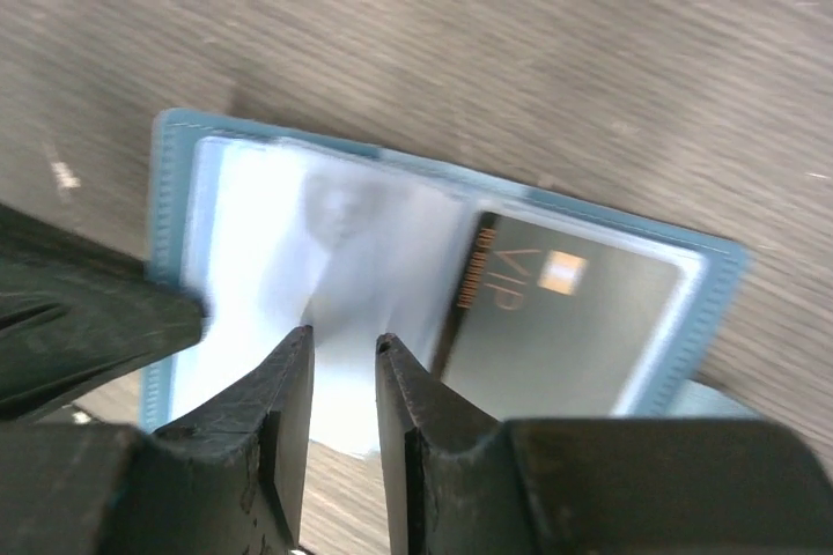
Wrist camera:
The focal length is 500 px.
Prompt: from the fingertips, is the dark credit card at (561, 295) under 4 cm away
Write 1 for yes and 0 for no.
Response: 0

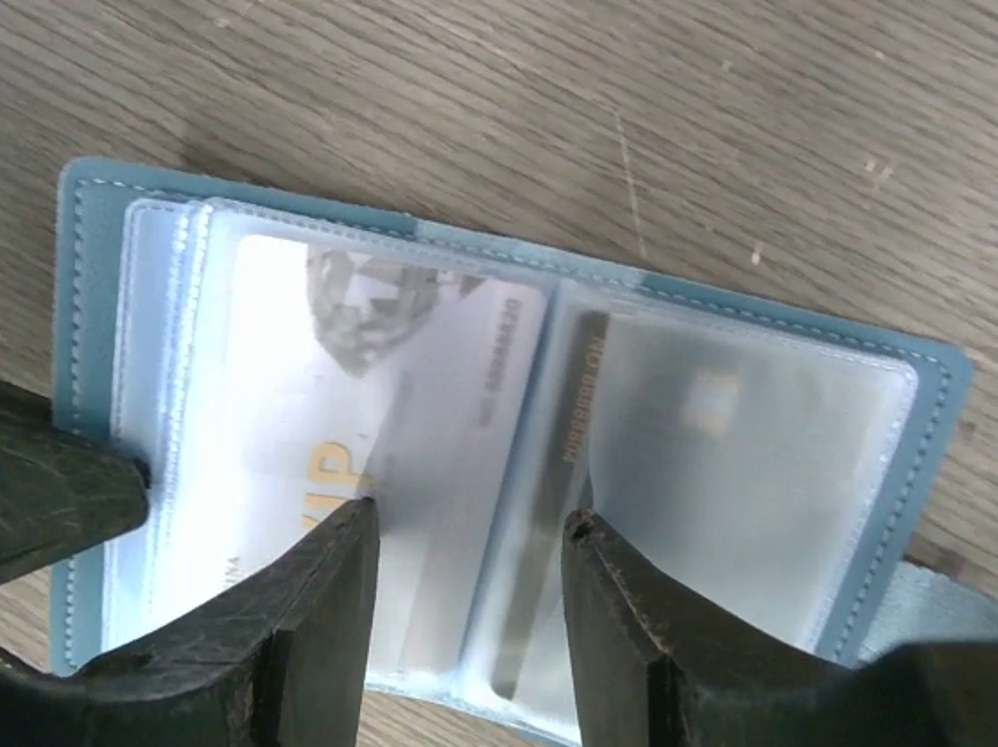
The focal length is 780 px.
Prompt: from the fingertips, is the card holder at (332, 352) under 2 cm away
Write 1 for yes and 0 for no.
Response: 0

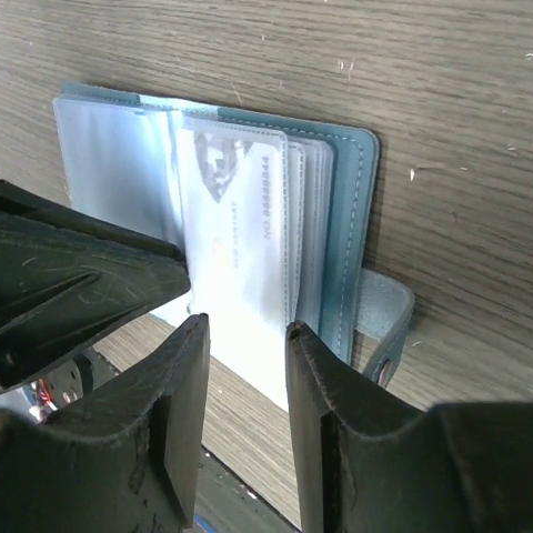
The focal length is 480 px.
Prompt: from the fingertips, is the card holder at (121, 127) under 4.7 cm away
Write 1 for yes and 0 for no.
Response: 0

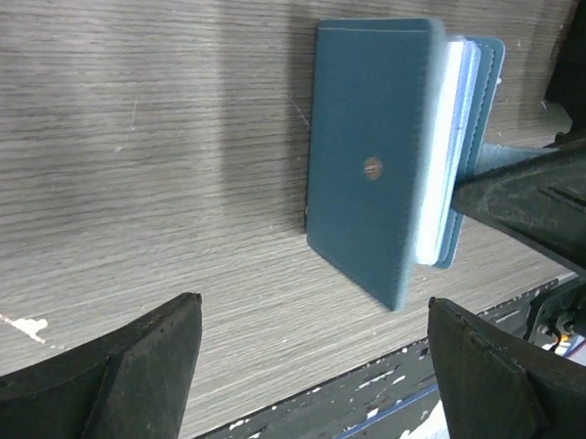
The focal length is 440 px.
Prompt: from the fingertips, is the blue wallet at (406, 77) under 4.6 cm away
Write 1 for yes and 0 for no.
Response: 0

